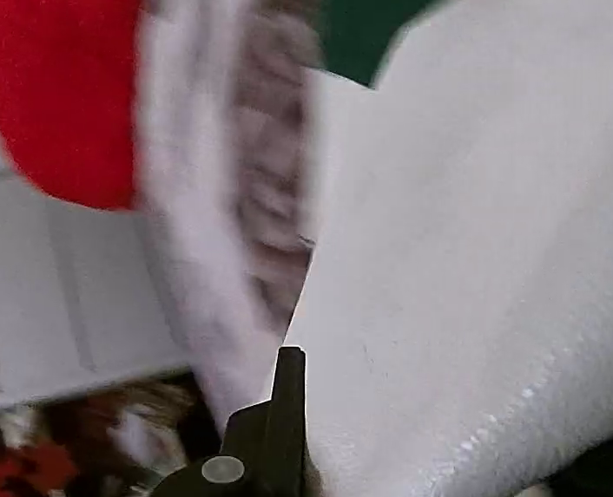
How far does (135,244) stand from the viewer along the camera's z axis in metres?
1.759

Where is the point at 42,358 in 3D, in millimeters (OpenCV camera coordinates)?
(-780, 331, 1421)

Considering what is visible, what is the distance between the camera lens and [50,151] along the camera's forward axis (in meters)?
1.149

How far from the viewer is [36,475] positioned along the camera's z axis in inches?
52.91

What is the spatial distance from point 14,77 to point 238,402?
2.946 feet

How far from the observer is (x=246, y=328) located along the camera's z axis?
0.517 meters

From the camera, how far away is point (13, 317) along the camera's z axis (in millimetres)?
1473

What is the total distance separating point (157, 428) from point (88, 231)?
706 mm

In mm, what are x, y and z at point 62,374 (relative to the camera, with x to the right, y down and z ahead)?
(-709, 370, 1412)

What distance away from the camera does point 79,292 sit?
1.589 m

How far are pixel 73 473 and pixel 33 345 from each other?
405 mm

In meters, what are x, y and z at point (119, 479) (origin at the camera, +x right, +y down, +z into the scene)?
(-0.575, 0.714, 1.468)

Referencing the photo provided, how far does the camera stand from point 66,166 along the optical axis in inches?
46.32

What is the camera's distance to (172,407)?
1571mm

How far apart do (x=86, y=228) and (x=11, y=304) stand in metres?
0.391

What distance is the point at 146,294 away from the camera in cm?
164.8
